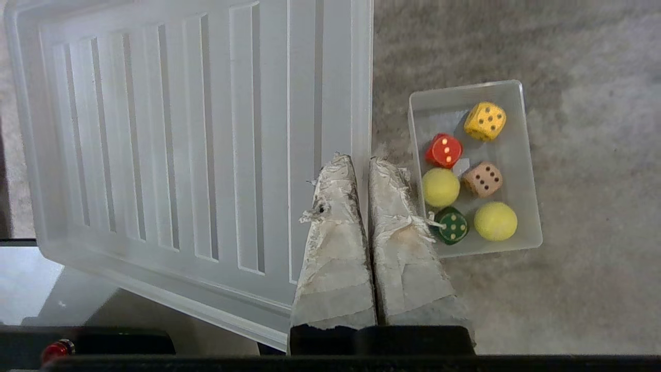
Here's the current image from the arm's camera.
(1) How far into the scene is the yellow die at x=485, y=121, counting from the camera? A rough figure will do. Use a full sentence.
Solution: From the lens, the yellow die at x=485, y=121 is about 22 inches away.
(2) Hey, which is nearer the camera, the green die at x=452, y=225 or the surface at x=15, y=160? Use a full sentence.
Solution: Checking the green die at x=452, y=225 against the surface at x=15, y=160, the one with less depth is the green die at x=452, y=225.
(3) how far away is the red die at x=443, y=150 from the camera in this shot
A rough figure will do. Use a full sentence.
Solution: Relative to the camera, the red die at x=443, y=150 sits at a depth of 22 inches.
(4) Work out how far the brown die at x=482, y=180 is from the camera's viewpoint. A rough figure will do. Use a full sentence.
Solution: The camera is separated from the brown die at x=482, y=180 by 22 inches.
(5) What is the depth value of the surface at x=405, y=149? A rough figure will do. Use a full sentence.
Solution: Seen from the camera, the surface at x=405, y=149 lies at a depth of 24 inches.
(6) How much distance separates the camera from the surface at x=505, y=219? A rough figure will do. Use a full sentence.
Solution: In camera coordinates, the surface at x=505, y=219 has a depth of 21 inches.
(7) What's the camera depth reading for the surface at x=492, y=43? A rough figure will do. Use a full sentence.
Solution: Looking through the camera, the surface at x=492, y=43 is about 24 inches away.
